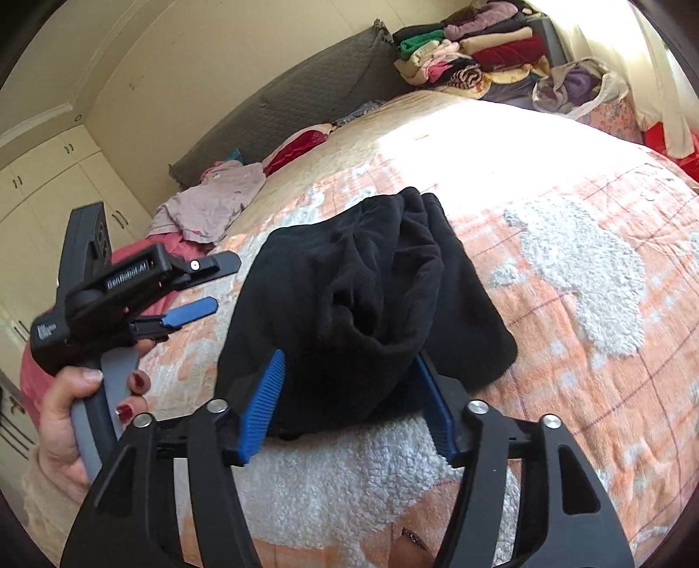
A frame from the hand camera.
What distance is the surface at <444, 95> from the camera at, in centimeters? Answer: Roughly 78.3 cm from the viewpoint.
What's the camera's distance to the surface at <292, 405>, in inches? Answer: Roughly 5.7 in from the viewpoint.
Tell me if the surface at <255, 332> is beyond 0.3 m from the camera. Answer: No.
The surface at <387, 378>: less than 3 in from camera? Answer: No.
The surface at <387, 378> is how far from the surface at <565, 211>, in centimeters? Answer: 20.7 cm
